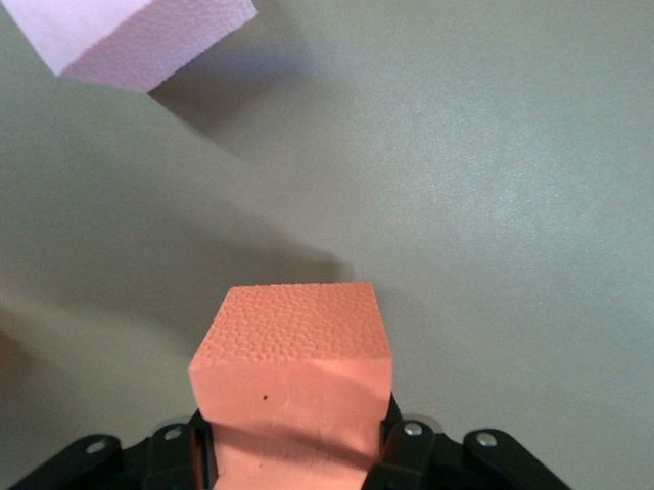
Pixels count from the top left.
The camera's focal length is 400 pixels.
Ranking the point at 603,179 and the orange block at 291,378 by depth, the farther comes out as the point at 603,179.
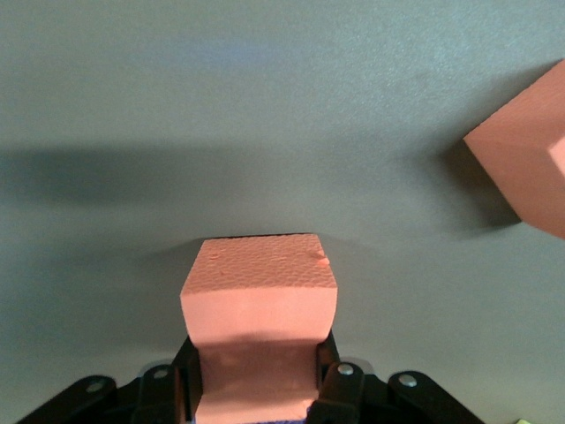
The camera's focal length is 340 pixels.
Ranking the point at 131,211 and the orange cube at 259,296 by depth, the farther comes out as the point at 131,211.
